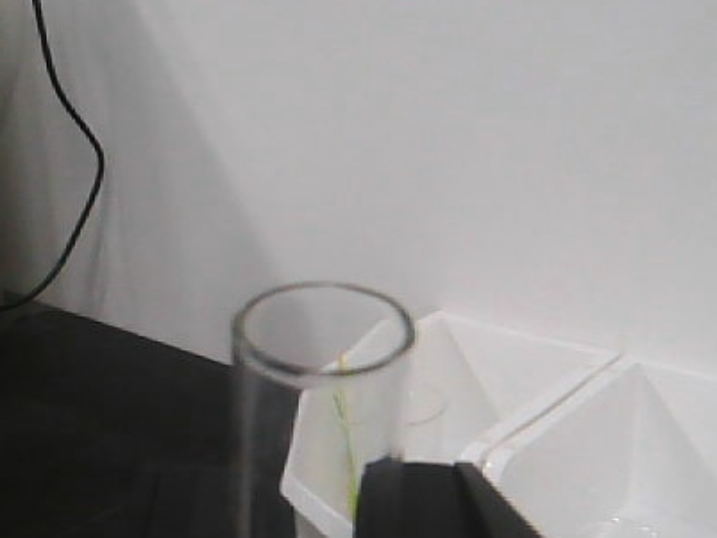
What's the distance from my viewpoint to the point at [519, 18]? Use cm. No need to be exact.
66 cm.
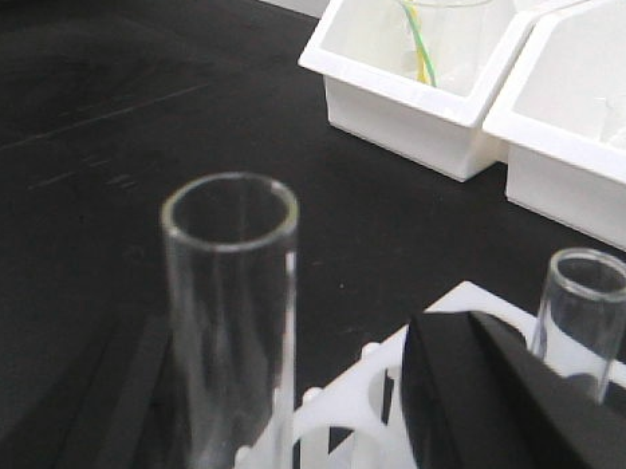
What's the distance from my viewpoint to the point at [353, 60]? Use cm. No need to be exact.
48 cm.
